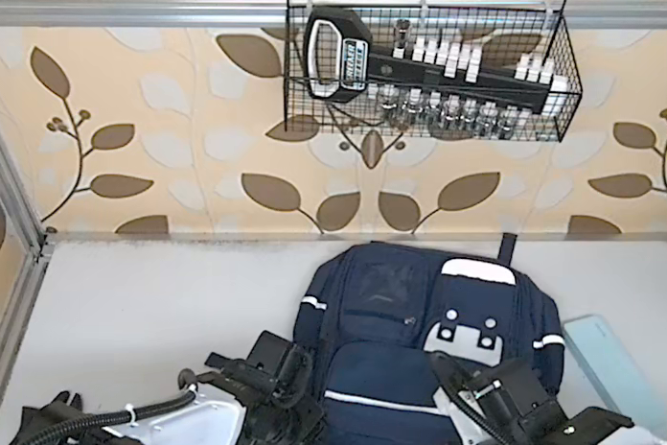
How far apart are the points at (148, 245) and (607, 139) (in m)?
0.780
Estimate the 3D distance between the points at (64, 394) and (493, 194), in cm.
75.8
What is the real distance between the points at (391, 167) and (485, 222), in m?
0.204
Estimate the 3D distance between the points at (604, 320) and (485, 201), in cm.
28.3
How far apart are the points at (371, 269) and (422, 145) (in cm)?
21.5
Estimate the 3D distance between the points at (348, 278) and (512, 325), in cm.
25.9
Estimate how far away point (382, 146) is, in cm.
112.4
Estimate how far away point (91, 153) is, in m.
1.140
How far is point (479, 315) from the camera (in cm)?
107.2
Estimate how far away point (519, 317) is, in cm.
105.4
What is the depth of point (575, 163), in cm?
114.7
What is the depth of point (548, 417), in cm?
69.7
